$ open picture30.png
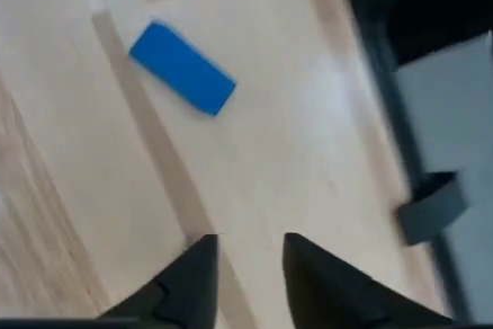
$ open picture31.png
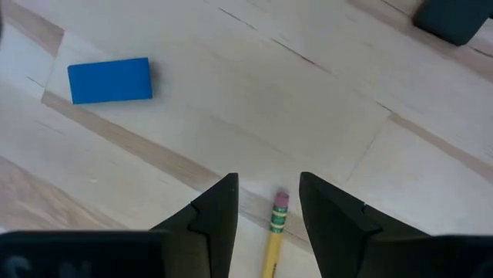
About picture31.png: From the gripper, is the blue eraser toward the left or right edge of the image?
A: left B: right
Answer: A
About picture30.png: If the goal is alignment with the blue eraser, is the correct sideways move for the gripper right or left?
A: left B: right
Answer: A
